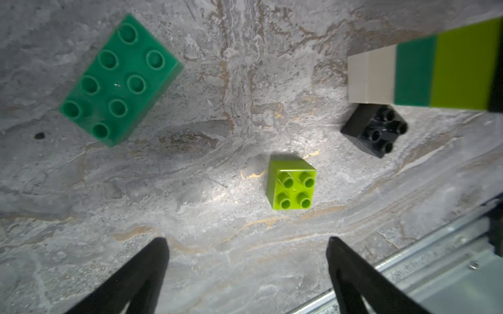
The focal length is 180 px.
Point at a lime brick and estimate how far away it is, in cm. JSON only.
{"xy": [121, 85], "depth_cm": 9.6}
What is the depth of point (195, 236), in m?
0.151
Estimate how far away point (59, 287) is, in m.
0.144
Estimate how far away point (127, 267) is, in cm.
7.3
